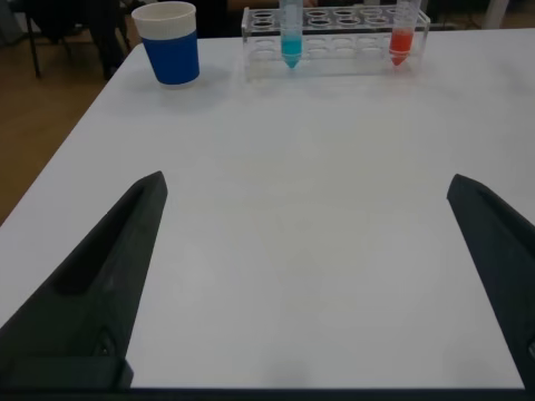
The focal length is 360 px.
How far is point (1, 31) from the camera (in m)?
2.65
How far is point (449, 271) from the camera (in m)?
0.26
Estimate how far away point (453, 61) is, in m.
0.53
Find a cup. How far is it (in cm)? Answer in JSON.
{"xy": [165, 20], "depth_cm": 41.4}
